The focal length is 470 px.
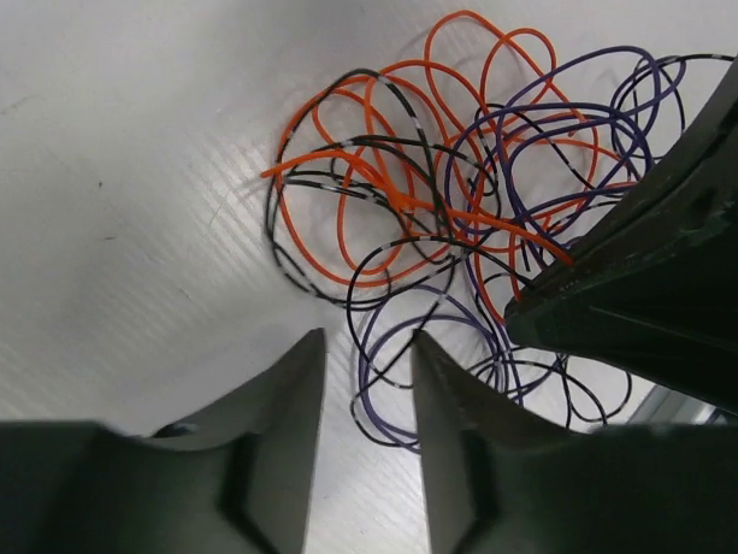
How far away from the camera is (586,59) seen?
0.702 feet

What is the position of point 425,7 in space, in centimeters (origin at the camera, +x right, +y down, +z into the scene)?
(2.1, -10.3, 18.3)

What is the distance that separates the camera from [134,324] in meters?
0.149

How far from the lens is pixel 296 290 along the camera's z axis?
0.167 meters

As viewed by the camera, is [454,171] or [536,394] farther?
[536,394]

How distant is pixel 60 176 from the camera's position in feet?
0.459

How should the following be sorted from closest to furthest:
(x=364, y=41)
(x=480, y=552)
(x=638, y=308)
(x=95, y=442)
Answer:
(x=95, y=442), (x=480, y=552), (x=638, y=308), (x=364, y=41)

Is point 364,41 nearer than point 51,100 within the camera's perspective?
No

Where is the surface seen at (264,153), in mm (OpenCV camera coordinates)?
(-37, -42, 162)

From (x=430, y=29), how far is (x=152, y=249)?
0.132m

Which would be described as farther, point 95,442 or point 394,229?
point 394,229

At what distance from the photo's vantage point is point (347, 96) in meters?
0.172

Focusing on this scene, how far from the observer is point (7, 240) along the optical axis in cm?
13.6

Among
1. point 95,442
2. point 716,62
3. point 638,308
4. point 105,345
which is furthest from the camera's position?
point 716,62

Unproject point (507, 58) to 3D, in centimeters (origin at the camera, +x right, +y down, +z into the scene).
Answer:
(5.7, -9.0, 19.7)

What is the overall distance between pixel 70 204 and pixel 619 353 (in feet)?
0.552

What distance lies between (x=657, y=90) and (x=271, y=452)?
23.6cm

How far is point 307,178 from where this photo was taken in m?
0.167

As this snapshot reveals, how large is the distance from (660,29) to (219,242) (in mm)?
233

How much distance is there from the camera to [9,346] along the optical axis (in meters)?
0.137

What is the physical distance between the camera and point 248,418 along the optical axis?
0.262 feet

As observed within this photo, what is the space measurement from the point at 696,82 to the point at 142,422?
29.8cm

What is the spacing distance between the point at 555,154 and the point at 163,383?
18.2cm
